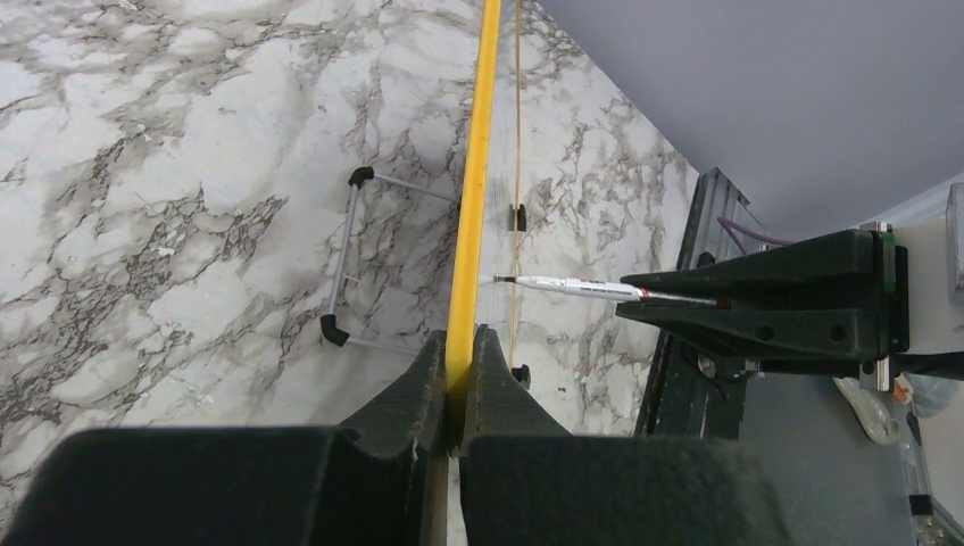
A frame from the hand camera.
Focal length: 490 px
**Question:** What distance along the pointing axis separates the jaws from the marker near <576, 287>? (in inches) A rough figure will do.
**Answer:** Around 4 inches forward.

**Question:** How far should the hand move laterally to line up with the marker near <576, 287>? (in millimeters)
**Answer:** Roughly 61 millimeters to the right.

